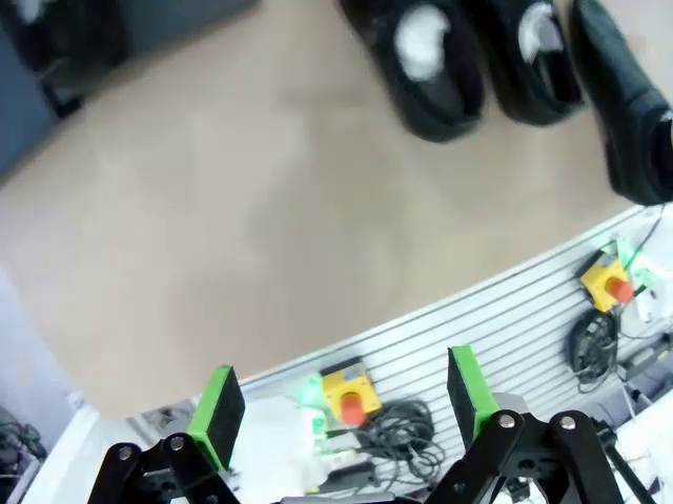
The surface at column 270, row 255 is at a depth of 15.9 in.
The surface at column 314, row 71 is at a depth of 13.6 in.
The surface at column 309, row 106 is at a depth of 14.0 in.
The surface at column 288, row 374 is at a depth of 24.1 in.
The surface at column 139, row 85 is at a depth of 13.1 in.
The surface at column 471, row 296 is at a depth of 23.3 in.
